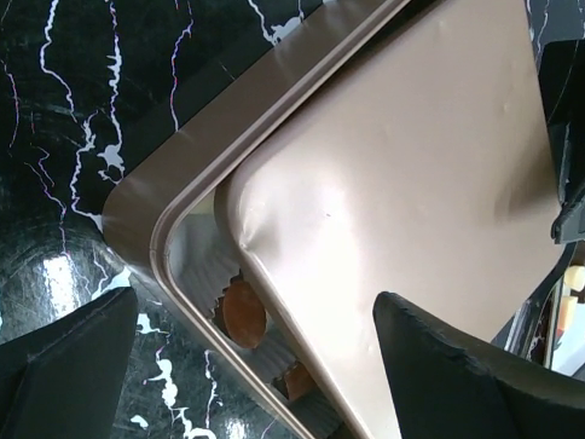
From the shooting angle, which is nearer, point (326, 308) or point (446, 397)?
point (446, 397)

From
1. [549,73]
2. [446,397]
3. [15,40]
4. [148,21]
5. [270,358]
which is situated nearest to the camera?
[446,397]

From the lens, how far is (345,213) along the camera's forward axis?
19.1cm

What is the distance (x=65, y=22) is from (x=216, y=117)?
0.07 metres

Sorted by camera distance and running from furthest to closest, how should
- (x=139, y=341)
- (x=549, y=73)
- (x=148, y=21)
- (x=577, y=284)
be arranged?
(x=577, y=284), (x=549, y=73), (x=139, y=341), (x=148, y=21)

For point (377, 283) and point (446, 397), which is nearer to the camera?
point (446, 397)

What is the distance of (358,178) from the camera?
19.2cm

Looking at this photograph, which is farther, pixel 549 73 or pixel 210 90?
pixel 549 73

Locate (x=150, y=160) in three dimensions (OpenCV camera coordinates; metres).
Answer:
(-0.061, -0.025, 0.201)

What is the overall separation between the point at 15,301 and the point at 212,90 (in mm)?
125

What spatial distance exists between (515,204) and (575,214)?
0.03 m

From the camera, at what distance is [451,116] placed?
0.22 meters

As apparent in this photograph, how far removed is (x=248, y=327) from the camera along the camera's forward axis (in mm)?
236

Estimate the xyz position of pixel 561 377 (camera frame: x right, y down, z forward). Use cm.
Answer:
(4.8, 2.9, 8.6)

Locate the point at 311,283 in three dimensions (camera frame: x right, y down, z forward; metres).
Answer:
(0.007, 0.025, 0.186)

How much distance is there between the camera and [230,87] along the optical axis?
221mm

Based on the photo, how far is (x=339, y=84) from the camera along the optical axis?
0.18 m

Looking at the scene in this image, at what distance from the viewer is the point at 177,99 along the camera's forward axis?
8.27 inches

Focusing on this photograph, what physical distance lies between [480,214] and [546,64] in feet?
0.40

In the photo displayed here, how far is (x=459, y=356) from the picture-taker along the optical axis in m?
0.10

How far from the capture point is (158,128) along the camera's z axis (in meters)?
0.21

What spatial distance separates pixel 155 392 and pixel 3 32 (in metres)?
0.17

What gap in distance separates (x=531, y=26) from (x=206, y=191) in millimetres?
351
